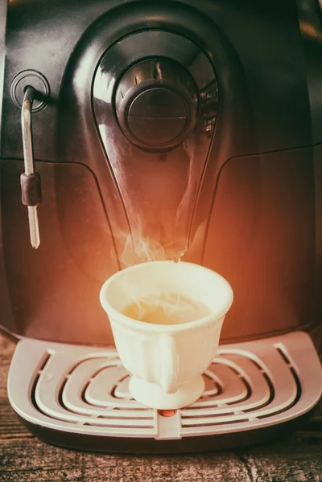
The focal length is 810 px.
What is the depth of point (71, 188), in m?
0.586
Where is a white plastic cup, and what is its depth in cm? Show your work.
Position in the image: (166, 345)
Edges: (166, 261), (166, 407)
Apparent size = 407 - 261 = 146 px
Actual size ≈ 10.0 cm
Depth = focal length · actual size / apparent size = 810 · 10.0 / 146 = 55.5 cm
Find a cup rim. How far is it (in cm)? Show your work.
Position in the image: (164, 327)
Edges: (100, 301), (232, 303)
Apparent size = √((232 - 100)² + (303 - 301)²) = 132 px
Actual size ≈ 8.6 cm
Depth = focal length · actual size / apparent size = 810 · 8.6 / 132 = 52.8 cm
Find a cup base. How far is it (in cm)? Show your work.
Position in the image: (163, 398)
Edges: (130, 394), (202, 393)
Apparent size = √((202 - 130)² + (394 - 393)²) = 72 px
Actual size ≈ 5.0 cm
Depth = focal length · actual size / apparent size = 810 · 5.0 / 72 = 56.2 cm
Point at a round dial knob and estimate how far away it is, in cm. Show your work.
Position in the image: (156, 104)
Edges: (156, 59), (157, 150)
Apparent size = √((157 - 156)² + (150 - 59)²) = 91 px
Actual size ≈ 5.8 cm
Depth = focal length · actual size / apparent size = 810 · 5.8 / 91 = 51.6 cm
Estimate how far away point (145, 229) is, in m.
0.561
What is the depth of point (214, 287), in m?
0.572
